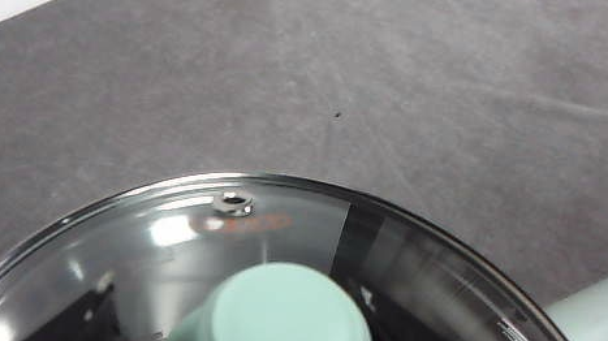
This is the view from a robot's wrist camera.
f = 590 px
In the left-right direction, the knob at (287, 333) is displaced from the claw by 0.3 in to the right.
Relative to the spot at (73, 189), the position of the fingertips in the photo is lower.
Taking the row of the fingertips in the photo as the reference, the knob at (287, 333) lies below it.
